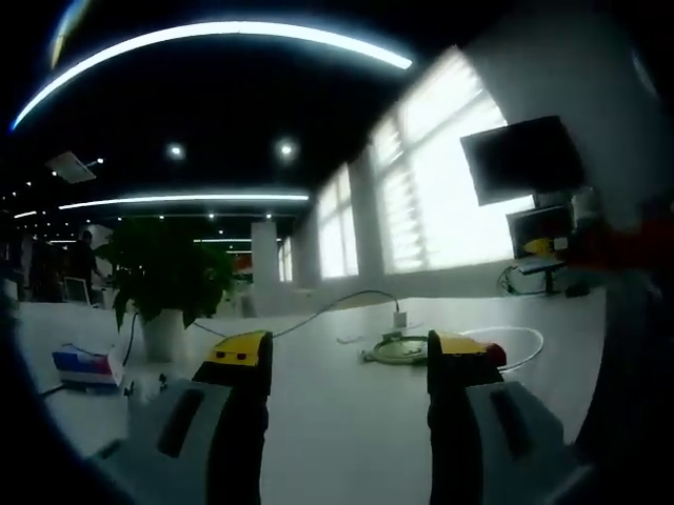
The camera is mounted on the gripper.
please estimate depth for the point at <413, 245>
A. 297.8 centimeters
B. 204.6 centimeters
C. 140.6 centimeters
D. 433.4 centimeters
B
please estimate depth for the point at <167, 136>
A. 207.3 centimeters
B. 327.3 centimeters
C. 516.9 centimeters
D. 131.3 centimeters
A
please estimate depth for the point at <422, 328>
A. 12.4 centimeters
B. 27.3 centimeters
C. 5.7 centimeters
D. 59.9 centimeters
D
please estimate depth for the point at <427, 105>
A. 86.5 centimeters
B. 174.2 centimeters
B
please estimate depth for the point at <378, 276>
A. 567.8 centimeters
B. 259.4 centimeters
B
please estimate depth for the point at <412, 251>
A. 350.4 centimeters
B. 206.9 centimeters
B
